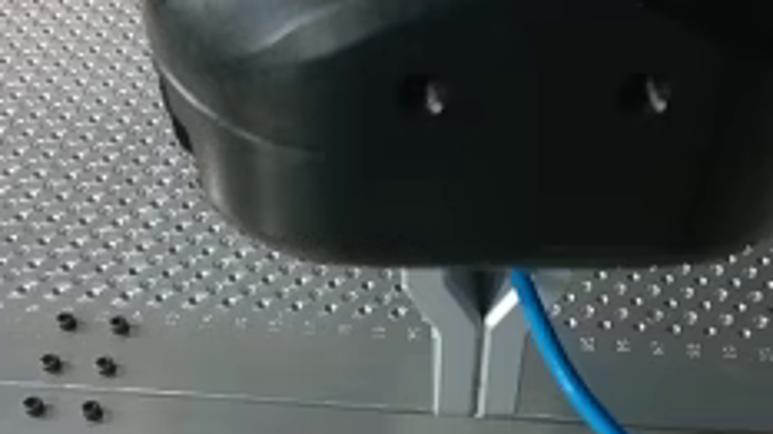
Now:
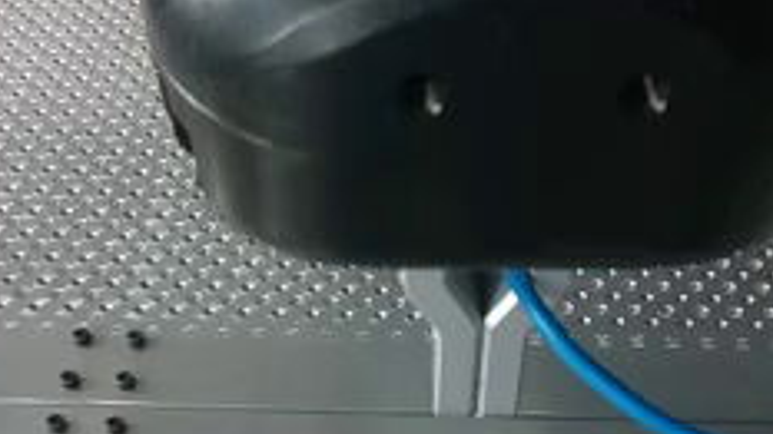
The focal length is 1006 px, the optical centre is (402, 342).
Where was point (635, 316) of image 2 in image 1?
[622, 320]
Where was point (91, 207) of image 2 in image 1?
[87, 193]
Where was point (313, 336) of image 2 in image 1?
[295, 328]
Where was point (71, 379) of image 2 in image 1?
[51, 362]
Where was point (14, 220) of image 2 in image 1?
[10, 203]
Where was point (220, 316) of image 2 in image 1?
[205, 305]
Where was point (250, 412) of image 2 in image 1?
[226, 402]
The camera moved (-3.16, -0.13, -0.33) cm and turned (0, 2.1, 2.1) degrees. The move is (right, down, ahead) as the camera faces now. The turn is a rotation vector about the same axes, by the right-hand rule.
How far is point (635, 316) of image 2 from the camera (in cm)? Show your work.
Same point in image 1: (622, 320)
Lens distortion: small
Corrected for the turn = (622, 320) rotated by (0, -2.1, -2.1) degrees = (583, 313)
Parallax in x = 583 - 635 = -52 px
Pixels from centre = 583 - 402 = 181 px
Depth = (focal length * move right - pixels from centre * move ahead) / parallax = (1006 * (-3.16) - 181 * (-0.33)) / (-52) = (-3178.96 - (-59.73)) / (-52) = -3119.23 / (-52) = 60.0 cm
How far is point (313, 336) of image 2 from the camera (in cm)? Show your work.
Same point in image 1: (295, 328)
Lens distortion: small
Corrected for the turn = (295, 328) rotated by (0, -2.1, -2.1) degrees = (257, 333)
Parallax in x = 257 - 313 = -56 px
Pixels from centre = 257 - 402 = -145 px
Depth = (focal length * move right - pixels from centre * move ahead) / parallax = (1006 * (-3.16) - (-145) * (-0.33)) / (-56) = (-3178.96 - 47.85) / (-56) = -3226.81 / (-56) = 57.6 cm
